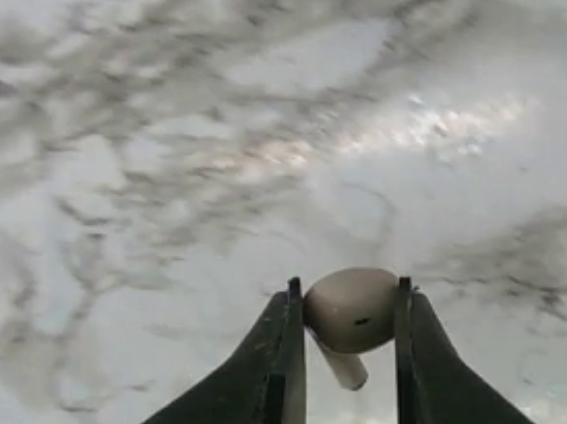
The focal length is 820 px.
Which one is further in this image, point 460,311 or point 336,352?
point 460,311

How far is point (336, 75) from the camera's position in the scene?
0.33 meters

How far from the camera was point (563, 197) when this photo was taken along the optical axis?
0.29m

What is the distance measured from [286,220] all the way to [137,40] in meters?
0.11

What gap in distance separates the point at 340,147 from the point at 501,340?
0.10 m

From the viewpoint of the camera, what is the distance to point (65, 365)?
1.318ft

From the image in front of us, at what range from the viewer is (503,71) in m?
0.29

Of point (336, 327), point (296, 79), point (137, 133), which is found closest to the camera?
point (336, 327)

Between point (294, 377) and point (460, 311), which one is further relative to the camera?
point (460, 311)

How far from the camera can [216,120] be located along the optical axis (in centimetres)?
35.4

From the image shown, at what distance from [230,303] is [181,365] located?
0.130 ft

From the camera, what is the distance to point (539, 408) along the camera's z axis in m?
0.30

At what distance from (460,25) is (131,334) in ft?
0.66

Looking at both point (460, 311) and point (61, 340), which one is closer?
point (460, 311)

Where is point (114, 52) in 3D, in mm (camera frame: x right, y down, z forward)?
(-75, -72, 376)

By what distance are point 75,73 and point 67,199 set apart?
59 mm

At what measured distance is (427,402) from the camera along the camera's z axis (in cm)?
9.2

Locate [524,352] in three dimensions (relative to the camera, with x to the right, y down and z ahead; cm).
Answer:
(9.0, 5.3, 29.7)

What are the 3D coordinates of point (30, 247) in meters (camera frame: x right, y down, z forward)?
(-0.120, 0.017, 0.407)

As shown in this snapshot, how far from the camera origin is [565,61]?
0.930 feet

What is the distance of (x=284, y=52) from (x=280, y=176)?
51mm

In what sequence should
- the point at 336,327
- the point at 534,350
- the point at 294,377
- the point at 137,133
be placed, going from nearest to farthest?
the point at 294,377
the point at 336,327
the point at 534,350
the point at 137,133

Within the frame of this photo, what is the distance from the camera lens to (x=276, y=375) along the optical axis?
0.10m
